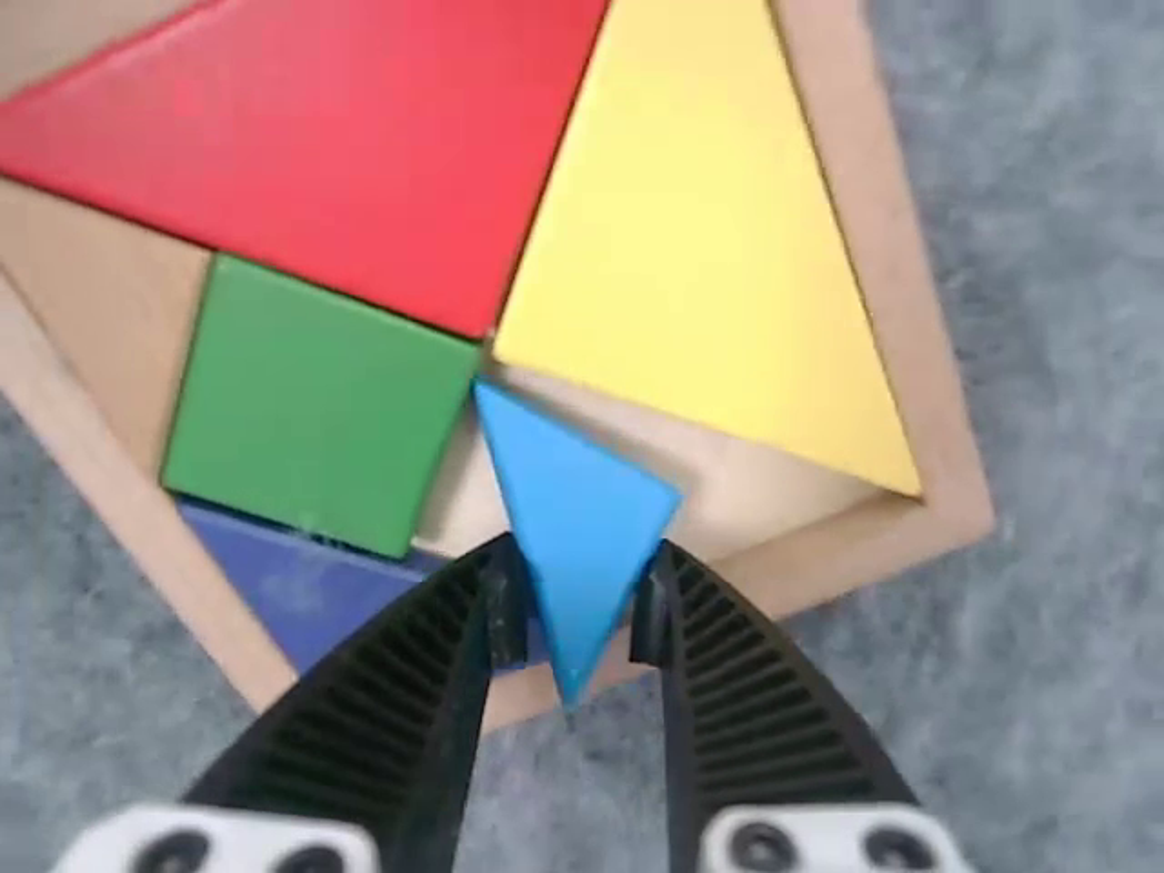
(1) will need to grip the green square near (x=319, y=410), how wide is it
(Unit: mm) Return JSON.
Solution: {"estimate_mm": 36}
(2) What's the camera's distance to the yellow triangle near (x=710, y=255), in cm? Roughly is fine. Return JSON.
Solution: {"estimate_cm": 11}
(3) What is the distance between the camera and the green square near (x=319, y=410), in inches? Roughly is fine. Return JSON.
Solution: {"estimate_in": 5}
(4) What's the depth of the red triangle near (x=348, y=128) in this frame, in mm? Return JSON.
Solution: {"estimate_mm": 104}
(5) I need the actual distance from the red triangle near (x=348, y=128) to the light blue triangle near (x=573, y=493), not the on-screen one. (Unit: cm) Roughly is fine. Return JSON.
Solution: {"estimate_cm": 6}
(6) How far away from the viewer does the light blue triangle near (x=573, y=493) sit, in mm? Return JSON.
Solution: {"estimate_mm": 119}
